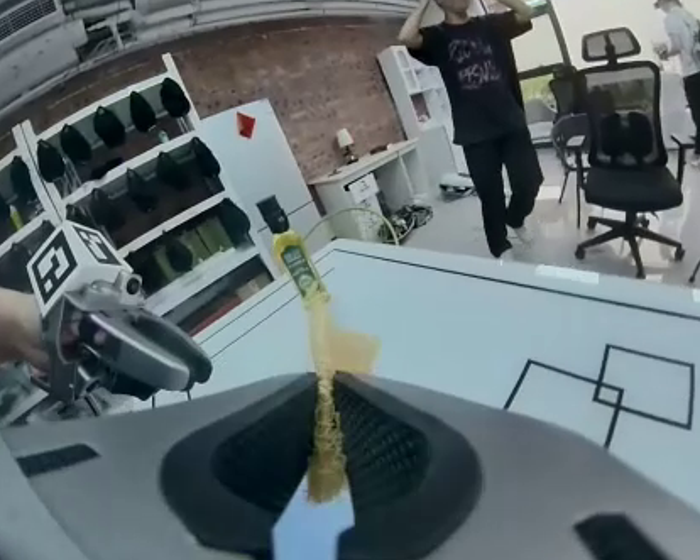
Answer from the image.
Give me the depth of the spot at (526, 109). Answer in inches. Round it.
85 inches
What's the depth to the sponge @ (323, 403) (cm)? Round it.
11 centimetres
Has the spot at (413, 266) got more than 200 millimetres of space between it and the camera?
yes
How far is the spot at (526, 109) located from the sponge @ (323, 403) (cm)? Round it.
341 centimetres
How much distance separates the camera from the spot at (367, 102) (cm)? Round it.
270 centimetres
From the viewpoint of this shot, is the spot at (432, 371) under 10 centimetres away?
no
